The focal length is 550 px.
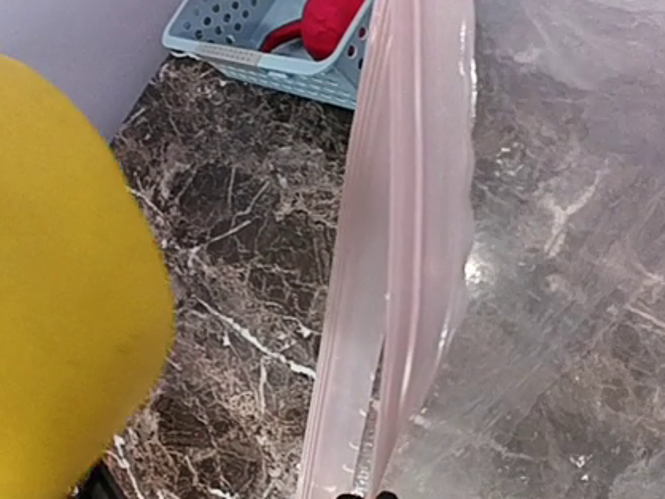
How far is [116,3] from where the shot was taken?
0.548 m

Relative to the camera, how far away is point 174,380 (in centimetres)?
41.8

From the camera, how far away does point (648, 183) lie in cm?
27.4

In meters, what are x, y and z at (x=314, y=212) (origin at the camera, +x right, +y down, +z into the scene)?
(-0.013, -0.027, 0.393)

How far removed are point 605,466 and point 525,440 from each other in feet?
0.153

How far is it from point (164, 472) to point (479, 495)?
0.820 feet

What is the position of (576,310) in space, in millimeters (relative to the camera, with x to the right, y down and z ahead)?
(134, 34, 277)

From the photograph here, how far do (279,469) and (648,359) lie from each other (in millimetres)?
240

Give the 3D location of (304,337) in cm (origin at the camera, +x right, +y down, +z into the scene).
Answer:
(-1.9, 5.9, 36.5)

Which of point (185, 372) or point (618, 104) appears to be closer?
point (618, 104)

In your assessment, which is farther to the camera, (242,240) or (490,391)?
(242,240)

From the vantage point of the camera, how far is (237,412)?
37.6cm

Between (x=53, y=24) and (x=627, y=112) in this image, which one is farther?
(x=53, y=24)

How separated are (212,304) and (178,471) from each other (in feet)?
0.441

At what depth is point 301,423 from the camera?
13.58 inches

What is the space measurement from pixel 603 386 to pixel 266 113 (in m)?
0.337

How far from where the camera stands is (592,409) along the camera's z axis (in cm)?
25.7

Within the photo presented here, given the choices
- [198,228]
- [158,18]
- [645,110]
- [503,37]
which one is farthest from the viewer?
[158,18]

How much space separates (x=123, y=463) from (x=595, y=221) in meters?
0.410

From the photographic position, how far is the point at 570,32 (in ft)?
1.024

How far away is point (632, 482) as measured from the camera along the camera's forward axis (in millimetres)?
233

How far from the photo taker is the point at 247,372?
381mm

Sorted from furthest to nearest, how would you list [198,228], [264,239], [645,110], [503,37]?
[198,228] > [264,239] > [503,37] > [645,110]
